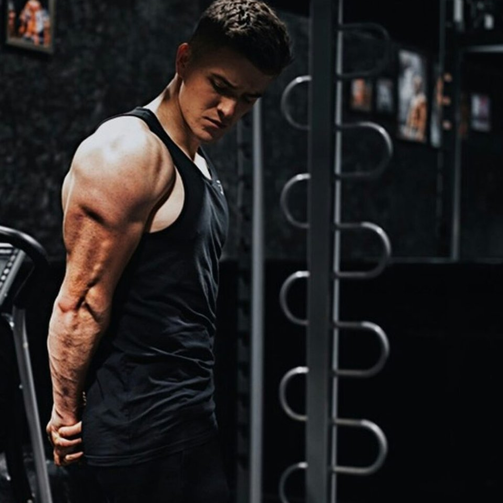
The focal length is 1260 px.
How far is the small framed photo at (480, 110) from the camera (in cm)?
815.6
